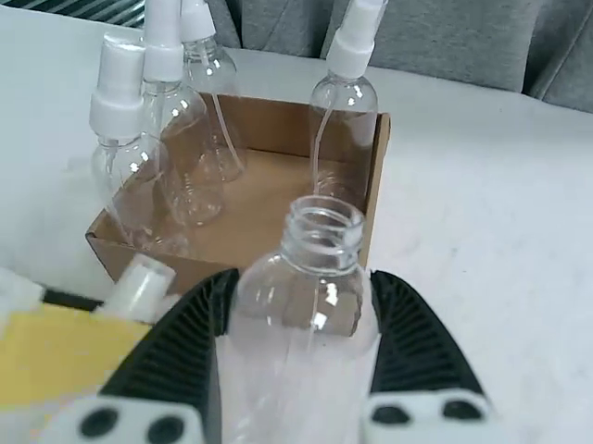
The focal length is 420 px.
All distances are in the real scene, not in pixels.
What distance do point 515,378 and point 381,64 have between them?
1.037 ft

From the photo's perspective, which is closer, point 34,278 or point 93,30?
point 34,278

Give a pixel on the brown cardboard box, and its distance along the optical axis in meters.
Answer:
(375, 177), 0.252 meters

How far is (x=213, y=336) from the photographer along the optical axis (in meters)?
0.103

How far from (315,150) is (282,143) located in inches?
2.72

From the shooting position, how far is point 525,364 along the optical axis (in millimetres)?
229

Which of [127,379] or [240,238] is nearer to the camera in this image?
[127,379]

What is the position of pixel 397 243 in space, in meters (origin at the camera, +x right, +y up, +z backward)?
(0.063, -0.015, -0.286)

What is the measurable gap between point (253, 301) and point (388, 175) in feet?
0.767

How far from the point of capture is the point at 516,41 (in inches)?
14.05

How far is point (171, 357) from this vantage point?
0.295 feet

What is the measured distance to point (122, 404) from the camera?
7.4 cm

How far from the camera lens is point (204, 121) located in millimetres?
266

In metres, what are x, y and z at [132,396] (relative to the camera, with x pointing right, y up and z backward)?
(-0.032, -0.033, -0.078)

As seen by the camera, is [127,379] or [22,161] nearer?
[127,379]

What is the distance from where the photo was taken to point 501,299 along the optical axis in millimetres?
257

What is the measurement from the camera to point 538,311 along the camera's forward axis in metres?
0.251

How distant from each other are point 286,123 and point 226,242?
0.353 feet
